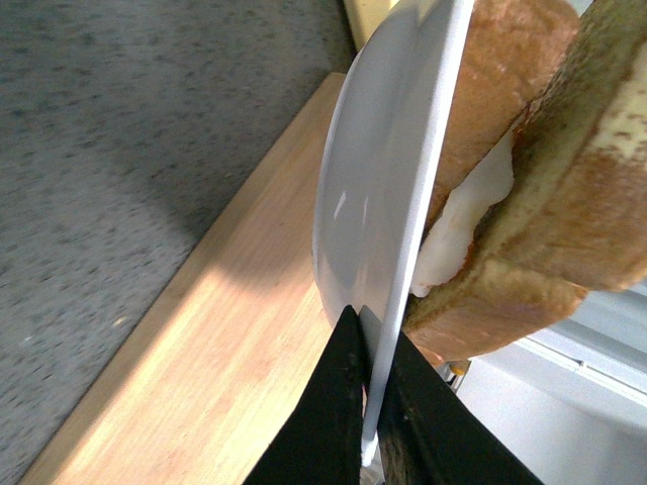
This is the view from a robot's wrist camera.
Input: The spot at (139,36) and the spot at (218,55): which is further from the camera? Reply in plain English.
Output: Comparing the spot at (218,55) and the spot at (139,36), the more distant object is the spot at (218,55).
Input: How do the spot at (68,119) and the spot at (543,61) compare, which is closer to the camera? Reply in plain English.
Output: Comparing the spot at (68,119) with the spot at (543,61), the nearer to the camera is the spot at (543,61).
Input: Tell me how far into the scene the spot at (281,201) sits, measured from the camera. Reply in plain English.
Output: The spot at (281,201) is at a depth of 203 millimeters.
Input: Depth estimate for the spot at (243,79), please. Reply in plain English.
Output: Measured from the camera, the spot at (243,79) is 172 millimeters away.
